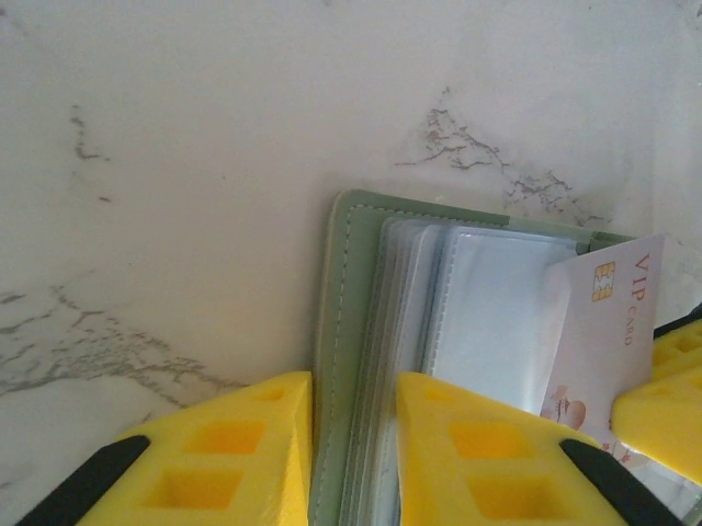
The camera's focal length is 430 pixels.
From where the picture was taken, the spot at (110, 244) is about 2.7 inches away.
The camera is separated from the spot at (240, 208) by 3.1 inches.
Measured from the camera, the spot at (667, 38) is 6.0 inches away.
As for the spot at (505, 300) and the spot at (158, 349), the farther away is the spot at (505, 300).
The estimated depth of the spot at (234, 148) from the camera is 3.0 inches.
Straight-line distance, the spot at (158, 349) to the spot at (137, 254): 0.7 inches.
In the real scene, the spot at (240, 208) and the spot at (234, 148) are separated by 0.4 inches, point to point.
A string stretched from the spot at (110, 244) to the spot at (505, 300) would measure 3.4 inches.
